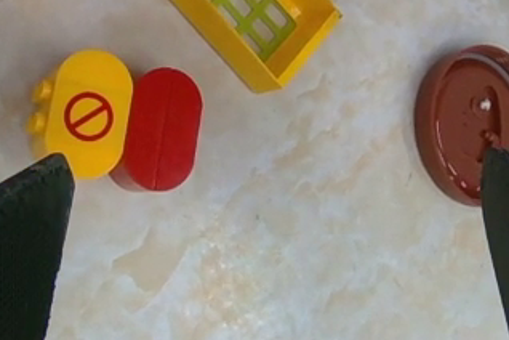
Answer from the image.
To shift a digital zoom from framing the yellow block @ x=82, y=97 to framing the red block @ x=162, y=124, which horizontal direction must the view pan in the image, left or right? right
If the yellow block @ x=82, y=97 and the red block @ x=162, y=124 are sorted by x with reverse=True, which ends up last, the red block @ x=162, y=124 or the yellow block @ x=82, y=97? the yellow block
